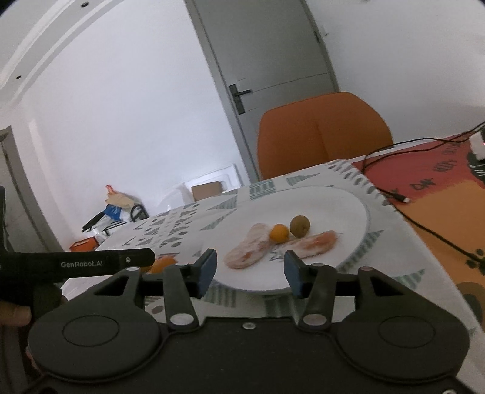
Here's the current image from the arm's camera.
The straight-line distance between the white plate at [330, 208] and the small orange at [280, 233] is 7 cm.
